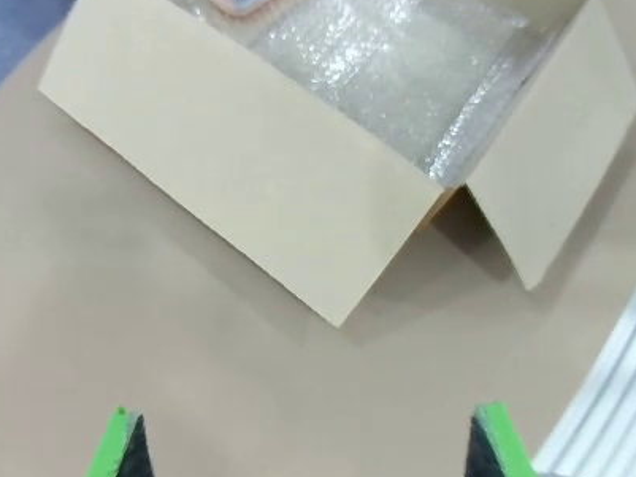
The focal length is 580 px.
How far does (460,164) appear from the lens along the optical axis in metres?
0.471

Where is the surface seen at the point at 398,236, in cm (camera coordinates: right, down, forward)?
(5.6, -0.1, 39.2)

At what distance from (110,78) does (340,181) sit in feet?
0.691

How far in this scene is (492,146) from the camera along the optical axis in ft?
1.239

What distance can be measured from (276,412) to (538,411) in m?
0.218

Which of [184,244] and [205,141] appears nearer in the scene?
[205,141]

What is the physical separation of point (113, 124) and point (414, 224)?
10.05 inches

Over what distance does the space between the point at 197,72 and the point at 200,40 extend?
24mm

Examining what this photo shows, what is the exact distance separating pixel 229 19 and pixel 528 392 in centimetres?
42.1

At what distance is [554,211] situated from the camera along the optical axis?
428 mm

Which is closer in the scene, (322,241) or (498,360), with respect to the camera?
(322,241)

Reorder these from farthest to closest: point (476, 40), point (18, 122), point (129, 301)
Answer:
1. point (476, 40)
2. point (18, 122)
3. point (129, 301)

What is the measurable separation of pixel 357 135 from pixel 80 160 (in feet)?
0.829

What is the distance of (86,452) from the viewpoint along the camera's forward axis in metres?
0.409

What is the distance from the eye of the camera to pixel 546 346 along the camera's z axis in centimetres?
45.9

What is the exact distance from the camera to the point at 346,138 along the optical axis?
388mm

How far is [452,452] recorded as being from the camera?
1.410 feet

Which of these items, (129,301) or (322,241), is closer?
(322,241)

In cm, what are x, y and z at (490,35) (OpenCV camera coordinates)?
(17.0, -19.9, 52.3)

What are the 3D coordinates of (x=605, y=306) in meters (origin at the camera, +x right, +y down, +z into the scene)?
(0.259, 0.059, 0.472)

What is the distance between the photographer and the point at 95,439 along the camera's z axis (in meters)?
0.413

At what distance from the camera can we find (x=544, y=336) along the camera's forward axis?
0.461 metres

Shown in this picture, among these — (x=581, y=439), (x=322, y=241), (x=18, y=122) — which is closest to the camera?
(x=322, y=241)
